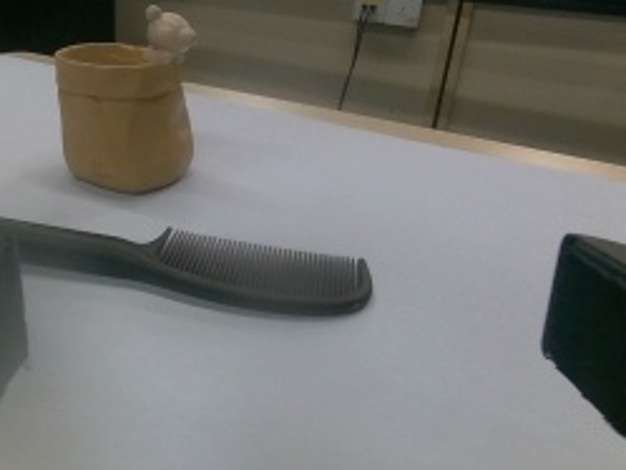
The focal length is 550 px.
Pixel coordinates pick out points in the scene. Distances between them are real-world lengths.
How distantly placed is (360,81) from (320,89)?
0.391 ft

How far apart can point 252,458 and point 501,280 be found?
0.160m

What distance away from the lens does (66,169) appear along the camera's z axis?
1.127ft

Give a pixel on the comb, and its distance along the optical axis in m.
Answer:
[182, 262], 0.262 m

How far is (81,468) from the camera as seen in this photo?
0.537ft

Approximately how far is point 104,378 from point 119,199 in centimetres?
14.6

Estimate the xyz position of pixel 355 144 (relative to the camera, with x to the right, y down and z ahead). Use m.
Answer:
(0.032, -0.070, 0.430)

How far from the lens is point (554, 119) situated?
1.429 metres

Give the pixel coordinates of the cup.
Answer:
(124,119)

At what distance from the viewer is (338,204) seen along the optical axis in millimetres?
337

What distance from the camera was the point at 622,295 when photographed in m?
0.082

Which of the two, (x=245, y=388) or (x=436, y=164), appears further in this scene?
(x=436, y=164)

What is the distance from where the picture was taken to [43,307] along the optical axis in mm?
225

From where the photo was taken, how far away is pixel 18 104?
44.7 centimetres

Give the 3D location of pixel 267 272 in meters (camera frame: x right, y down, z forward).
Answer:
(-0.022, 0.018, 0.265)

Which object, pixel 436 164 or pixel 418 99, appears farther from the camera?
pixel 418 99

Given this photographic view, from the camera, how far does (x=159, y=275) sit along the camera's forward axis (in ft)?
0.811

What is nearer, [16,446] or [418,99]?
[16,446]

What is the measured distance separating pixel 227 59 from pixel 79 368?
158.1 centimetres
